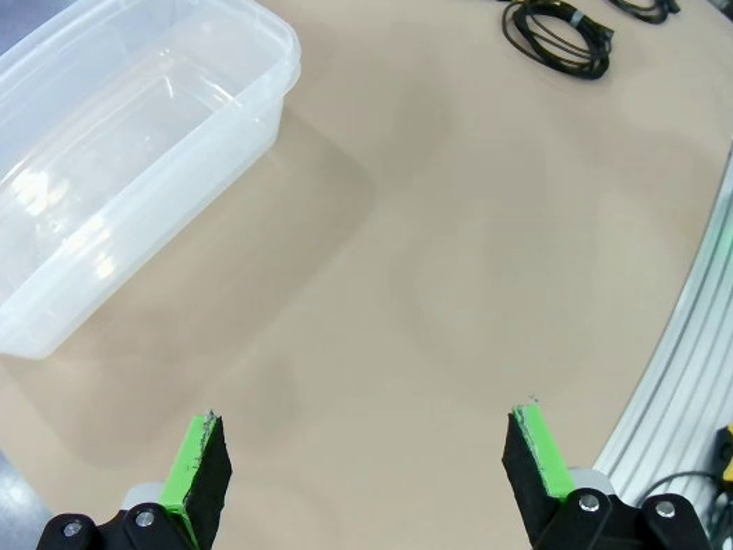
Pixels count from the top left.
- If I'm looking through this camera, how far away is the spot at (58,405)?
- 13.1 inches
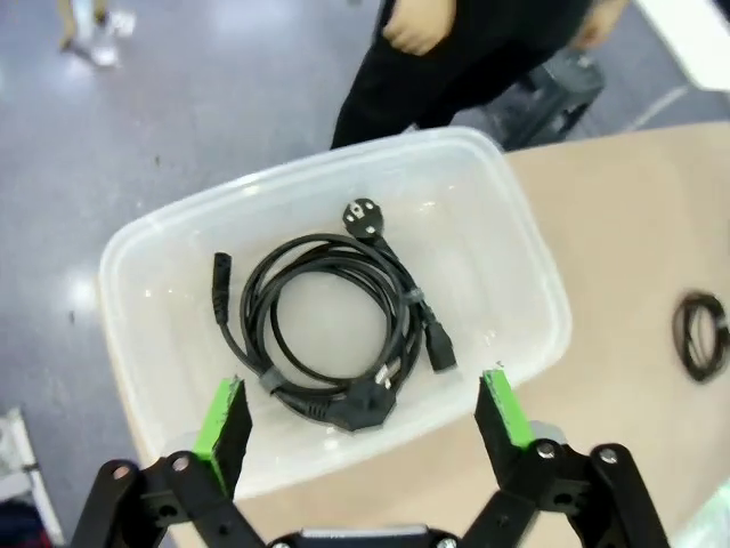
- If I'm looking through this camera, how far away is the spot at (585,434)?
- 15.9 inches
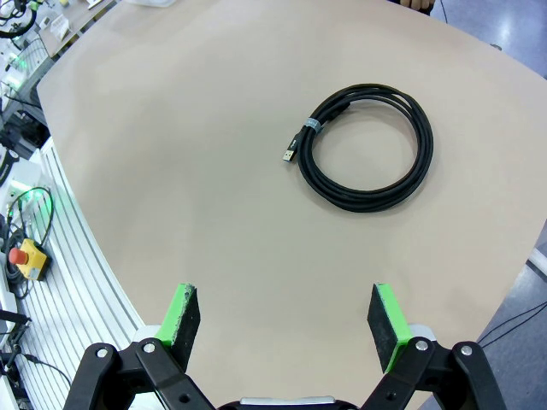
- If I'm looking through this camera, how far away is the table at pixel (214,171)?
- 14.8 inches
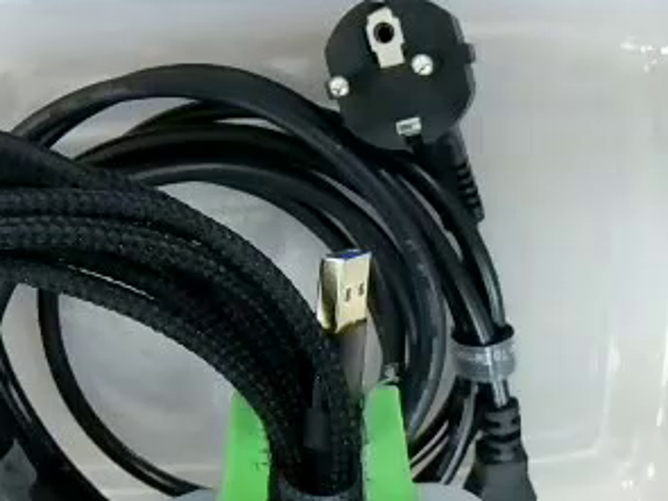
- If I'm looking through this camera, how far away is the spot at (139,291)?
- 5.0 inches
